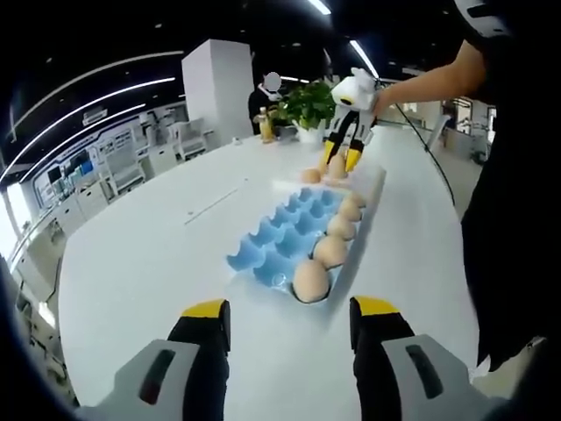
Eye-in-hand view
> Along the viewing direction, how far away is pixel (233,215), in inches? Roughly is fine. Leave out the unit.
15
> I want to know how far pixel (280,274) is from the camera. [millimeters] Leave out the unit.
219
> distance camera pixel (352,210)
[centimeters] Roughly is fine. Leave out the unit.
28
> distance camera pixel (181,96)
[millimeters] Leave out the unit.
3917
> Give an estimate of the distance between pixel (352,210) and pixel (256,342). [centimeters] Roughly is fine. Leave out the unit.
23
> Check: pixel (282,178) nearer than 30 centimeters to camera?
No.
